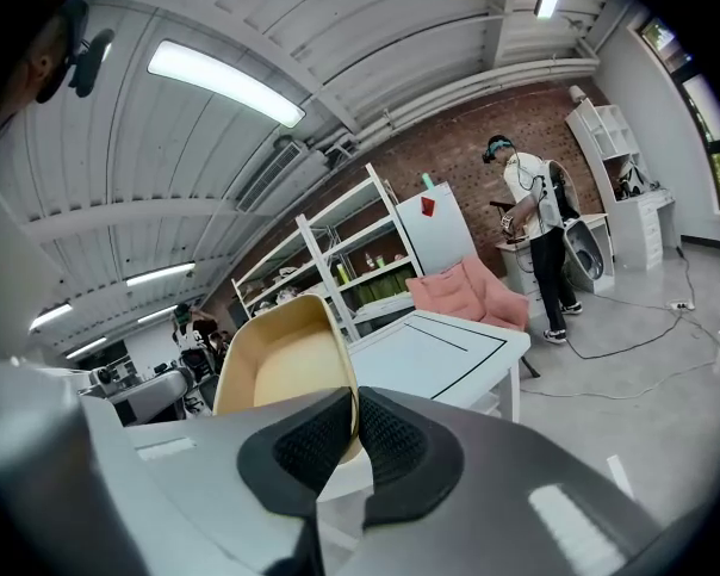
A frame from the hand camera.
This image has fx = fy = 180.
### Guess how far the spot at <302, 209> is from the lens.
2.79 metres

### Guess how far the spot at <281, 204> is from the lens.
2.60 metres

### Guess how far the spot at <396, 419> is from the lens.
0.07 metres

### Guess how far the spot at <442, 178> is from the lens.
1.93 metres

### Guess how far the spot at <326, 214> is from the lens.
1.96 metres

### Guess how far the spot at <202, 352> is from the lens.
1.40 metres

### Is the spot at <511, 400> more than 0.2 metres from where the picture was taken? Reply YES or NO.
YES

